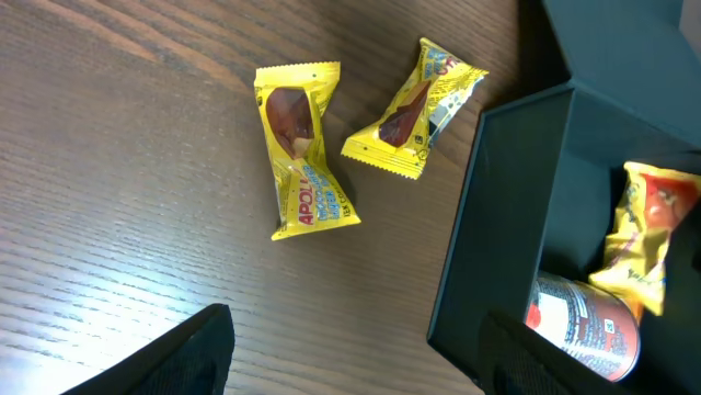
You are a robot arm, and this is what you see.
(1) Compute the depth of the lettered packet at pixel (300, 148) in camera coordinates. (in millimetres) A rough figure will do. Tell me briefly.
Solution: 210mm or so.
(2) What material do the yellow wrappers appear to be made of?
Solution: The yellow wrappers appear to be made of thin, glossy plastic film.
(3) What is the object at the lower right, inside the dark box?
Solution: A cylindrical can
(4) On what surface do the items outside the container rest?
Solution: They rest on a brown surface with a wood grain pattern.
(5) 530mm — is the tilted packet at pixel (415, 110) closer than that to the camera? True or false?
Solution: true
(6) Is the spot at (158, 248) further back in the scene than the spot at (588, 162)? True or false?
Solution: false
